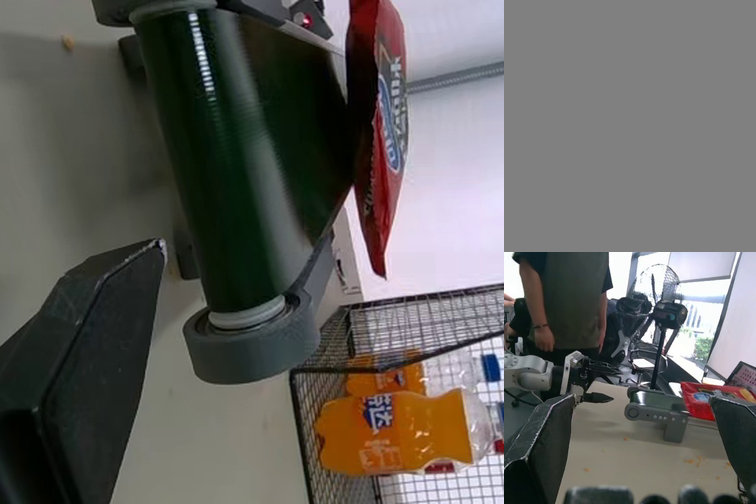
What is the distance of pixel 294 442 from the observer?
14.52 inches

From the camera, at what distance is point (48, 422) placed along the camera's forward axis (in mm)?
63

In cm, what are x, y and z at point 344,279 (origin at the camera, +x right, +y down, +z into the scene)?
(9.8, 2.9, 56.4)

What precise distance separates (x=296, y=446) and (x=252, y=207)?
0.871ft

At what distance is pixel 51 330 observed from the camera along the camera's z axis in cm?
7.0

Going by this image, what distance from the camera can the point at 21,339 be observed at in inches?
2.79

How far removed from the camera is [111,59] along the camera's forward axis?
0.22m

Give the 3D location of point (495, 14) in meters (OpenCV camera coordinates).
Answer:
(0.363, -0.357, 0.761)

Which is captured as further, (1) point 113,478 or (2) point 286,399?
(2) point 286,399

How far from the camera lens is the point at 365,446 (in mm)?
413

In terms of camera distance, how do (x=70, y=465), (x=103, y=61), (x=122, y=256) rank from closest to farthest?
(x=70, y=465) < (x=122, y=256) < (x=103, y=61)

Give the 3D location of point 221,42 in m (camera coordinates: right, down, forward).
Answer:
(-0.008, -0.054, 0.139)

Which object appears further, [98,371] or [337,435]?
[337,435]

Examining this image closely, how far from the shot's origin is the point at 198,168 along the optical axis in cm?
14.3

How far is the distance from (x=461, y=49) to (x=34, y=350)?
0.87 metres

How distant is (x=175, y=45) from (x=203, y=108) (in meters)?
0.02

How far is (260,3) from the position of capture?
0.525ft

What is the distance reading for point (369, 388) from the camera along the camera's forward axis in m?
0.45

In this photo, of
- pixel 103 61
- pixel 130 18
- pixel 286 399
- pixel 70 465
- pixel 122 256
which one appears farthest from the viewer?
pixel 286 399

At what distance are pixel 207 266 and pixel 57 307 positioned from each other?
0.08 metres

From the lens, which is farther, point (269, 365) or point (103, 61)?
point (103, 61)

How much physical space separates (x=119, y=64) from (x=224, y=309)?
125 mm

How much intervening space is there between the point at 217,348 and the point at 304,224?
0.152ft
